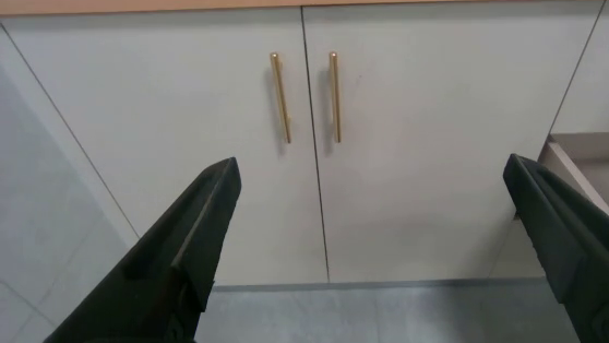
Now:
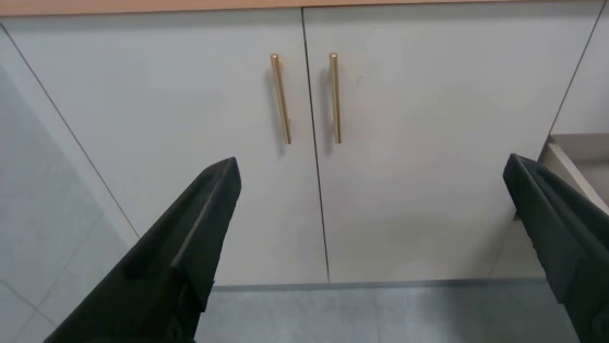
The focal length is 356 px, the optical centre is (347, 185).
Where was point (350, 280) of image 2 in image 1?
[350, 280]
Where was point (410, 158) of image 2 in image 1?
[410, 158]
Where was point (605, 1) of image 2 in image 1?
[604, 0]
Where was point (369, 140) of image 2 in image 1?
[369, 139]
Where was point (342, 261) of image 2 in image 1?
[342, 261]
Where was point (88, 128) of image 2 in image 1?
[88, 128]
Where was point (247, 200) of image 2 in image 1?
[247, 201]
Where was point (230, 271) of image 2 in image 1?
[230, 271]
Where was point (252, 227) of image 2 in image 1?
[252, 227]
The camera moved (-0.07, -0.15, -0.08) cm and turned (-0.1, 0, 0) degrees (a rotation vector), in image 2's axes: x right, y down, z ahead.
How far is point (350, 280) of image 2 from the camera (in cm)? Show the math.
Same point in image 1: (350, 280)
Lens distortion: small
Corrected for the turn = (350, 280) rotated by (0.1, 0, 0) degrees = (350, 279)
Parallax in y = 279 - 280 = -1 px, too small to triangulate
Depth ≈ 87.4 cm
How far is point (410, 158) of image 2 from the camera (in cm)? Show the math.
Same point in image 1: (410, 158)
Lens distortion: small
Corrected for the turn = (410, 158) rotated by (0.1, 0, 0) degrees = (410, 157)
Parallax in y = 157 - 158 = -1 px, too small to triangulate
Depth ≈ 62.7 cm
